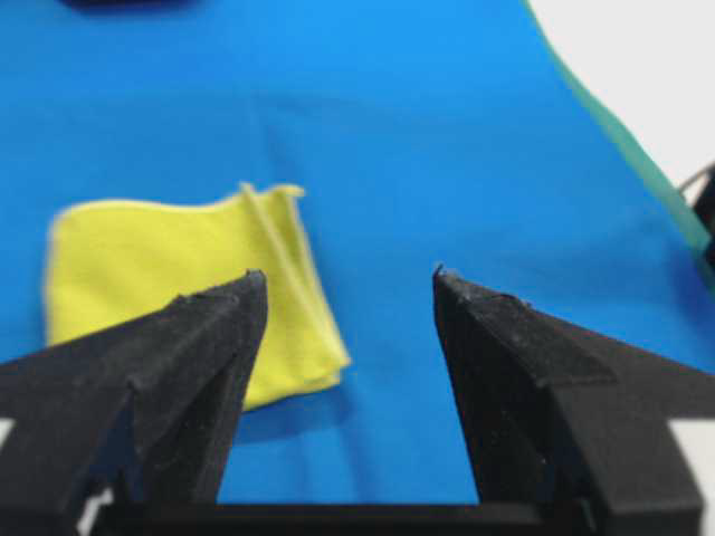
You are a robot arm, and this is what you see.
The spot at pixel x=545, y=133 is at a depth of 21 inches.
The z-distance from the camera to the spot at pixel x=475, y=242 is 18 inches.
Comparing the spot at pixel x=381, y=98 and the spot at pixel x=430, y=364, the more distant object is the spot at pixel x=381, y=98.
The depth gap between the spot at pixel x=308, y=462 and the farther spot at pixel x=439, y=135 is 6 inches.
